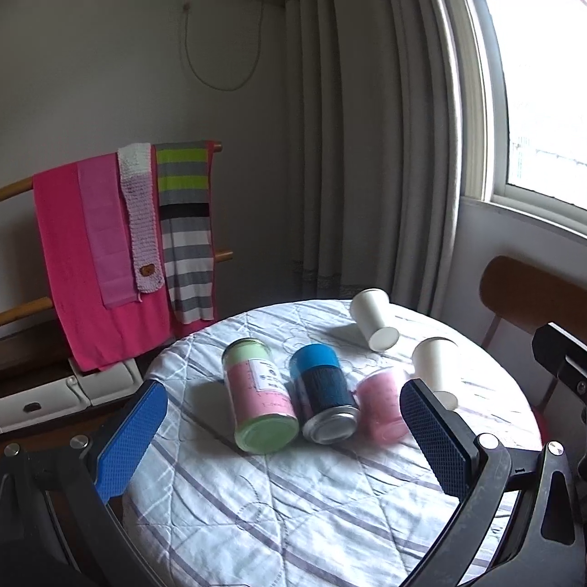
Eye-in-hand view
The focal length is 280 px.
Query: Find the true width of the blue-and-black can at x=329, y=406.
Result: 5.4 centimeters.
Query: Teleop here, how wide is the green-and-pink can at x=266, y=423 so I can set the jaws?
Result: 5.9 centimeters.
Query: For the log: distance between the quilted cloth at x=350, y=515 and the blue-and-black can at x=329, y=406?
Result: 11.4 centimeters.
